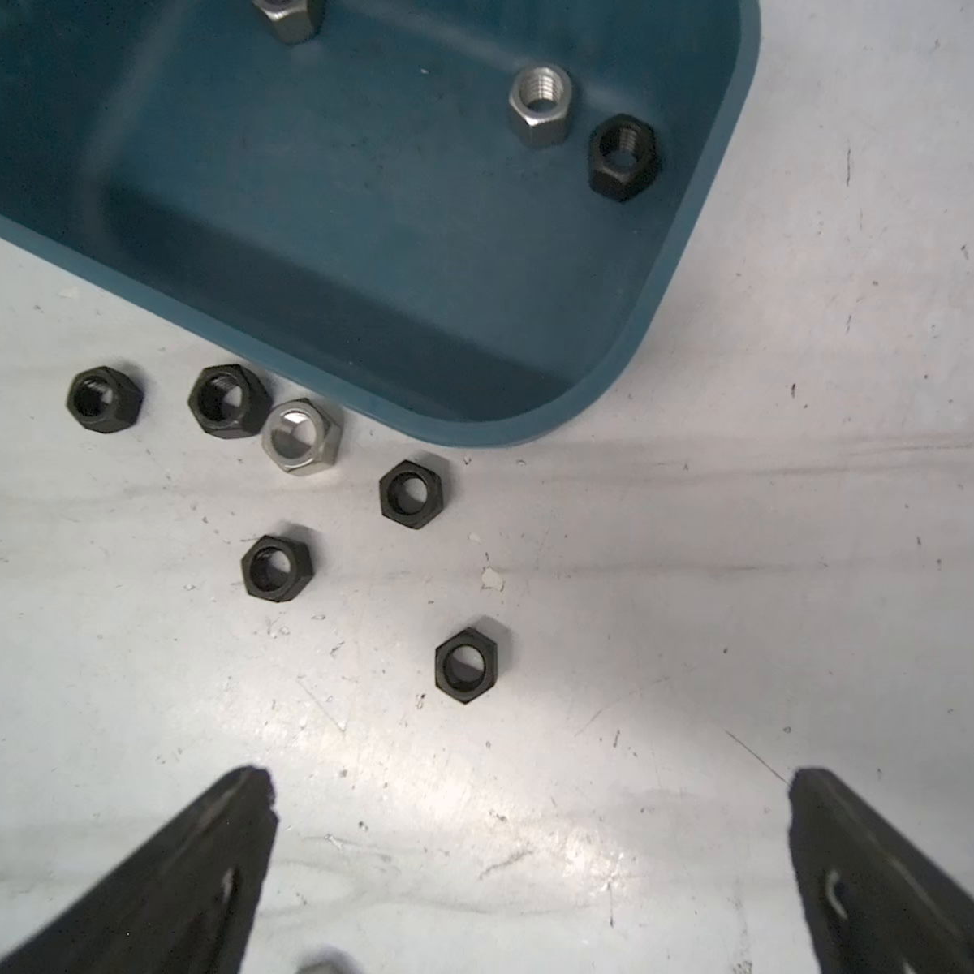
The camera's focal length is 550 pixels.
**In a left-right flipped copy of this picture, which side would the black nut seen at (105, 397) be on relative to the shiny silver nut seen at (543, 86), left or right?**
right

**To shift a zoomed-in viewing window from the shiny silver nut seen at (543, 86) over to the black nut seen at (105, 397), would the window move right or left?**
left

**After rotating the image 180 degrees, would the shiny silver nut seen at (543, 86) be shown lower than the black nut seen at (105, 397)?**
yes

